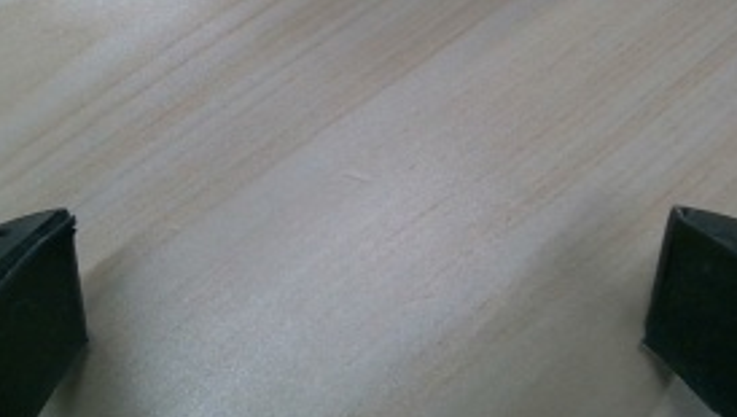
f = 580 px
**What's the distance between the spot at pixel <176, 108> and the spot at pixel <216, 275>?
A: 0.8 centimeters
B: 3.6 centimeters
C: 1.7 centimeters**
B

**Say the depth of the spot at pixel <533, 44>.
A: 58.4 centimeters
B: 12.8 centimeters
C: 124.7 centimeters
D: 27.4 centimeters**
B

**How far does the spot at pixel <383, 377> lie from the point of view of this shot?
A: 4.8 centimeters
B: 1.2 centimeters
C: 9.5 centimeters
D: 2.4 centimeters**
C

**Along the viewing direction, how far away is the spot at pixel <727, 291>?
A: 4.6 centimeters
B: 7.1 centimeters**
B

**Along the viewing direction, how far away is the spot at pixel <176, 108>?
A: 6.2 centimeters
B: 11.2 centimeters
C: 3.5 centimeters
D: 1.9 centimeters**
B

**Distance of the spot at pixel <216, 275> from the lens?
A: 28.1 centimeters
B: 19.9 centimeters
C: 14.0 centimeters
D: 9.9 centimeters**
D

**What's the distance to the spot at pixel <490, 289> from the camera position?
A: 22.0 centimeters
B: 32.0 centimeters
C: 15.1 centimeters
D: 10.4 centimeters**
D

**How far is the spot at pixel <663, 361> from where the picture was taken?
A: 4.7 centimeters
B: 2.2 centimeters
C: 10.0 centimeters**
C

